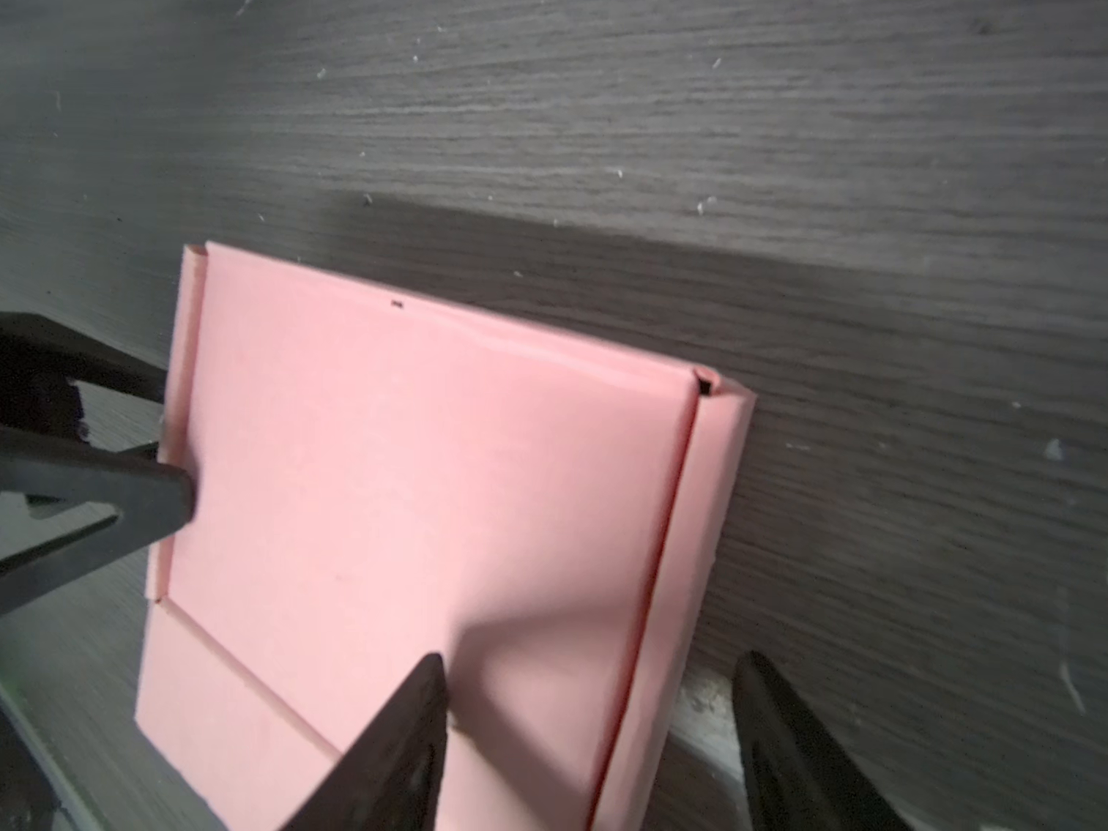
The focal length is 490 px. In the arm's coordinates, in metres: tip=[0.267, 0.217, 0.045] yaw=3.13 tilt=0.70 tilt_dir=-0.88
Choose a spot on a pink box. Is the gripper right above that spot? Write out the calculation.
Pink box: pixel (461, 475)
Going straight down, the gripper lands at: (587, 678)
Gap right in the picture ≈ -0.022 m
Gap up in the picture ≈ 0.037 m
Picture right, in the arm's axes = (cos(yaw), sin(yaw)) = (cos(3.13), sin(3.13)) = (-1.000, 0.012)
Picture up, in the arm's axes = (-sin(yaw), cos(yaw)) = (-0.012, -1.000)
Move = gap right × picture right + gap up × picture up = -0.022 × (-1.000, 0.012) + 0.037 × (-0.012, -1.000) = (0.022, -0.037) m
Target = tip + move = (0.267, 0.217) + (0.022, -0.037) = (0.289, 0.180) m
Length of the move = √(0.022² + (-0.037)²) = 0.043 m
Lined up (within 0.02 m)? 0.043 ≥ 0.02, so no
